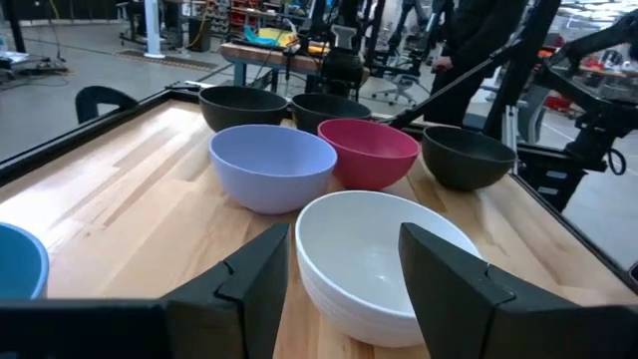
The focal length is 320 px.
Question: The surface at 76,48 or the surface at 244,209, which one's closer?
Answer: The surface at 244,209, it seems.

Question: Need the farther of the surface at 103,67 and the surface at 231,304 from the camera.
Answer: I think the surface at 103,67.

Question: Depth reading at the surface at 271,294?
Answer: 8.0cm, roughly.

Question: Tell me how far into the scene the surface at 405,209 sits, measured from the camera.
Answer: Looks like 32.0cm.

